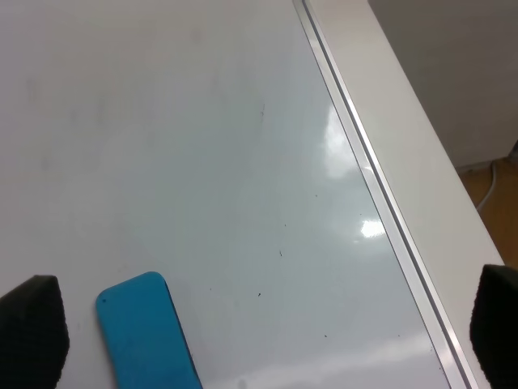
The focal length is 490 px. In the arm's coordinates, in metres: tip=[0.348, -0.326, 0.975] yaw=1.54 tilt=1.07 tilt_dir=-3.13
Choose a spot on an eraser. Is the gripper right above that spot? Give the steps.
Eraser: at (146, 331)
Where the gripper would land: below the picture
Offset right in the picture ≈ -0.097 m
Offset up in the picture ≈ 0.090 m
Picture right, in the arm's axes = (cos(yaw), sin(yaw)) = (cos(1.54), sin(1.54)) = (0.031, 1.000)
Picture up, in the arm's axes = (-sin(yaw), cos(yaw)) = (-1.000, 0.031)
Move = offset right · picture right + offset up · picture up = -0.097 · (0.031, 1.000) + 0.090 · (-1.000, 0.031) = (-0.093, -0.094) m
Goal = tip + move = (0.348, -0.326) + (-0.093, -0.094) = (0.255, -0.420) m
Length of the move = √((-0.093)² + (-0.094)²) = 0.132 m
Lined up (within 0.02 m)? 0.132 ≥ 0.02, so no
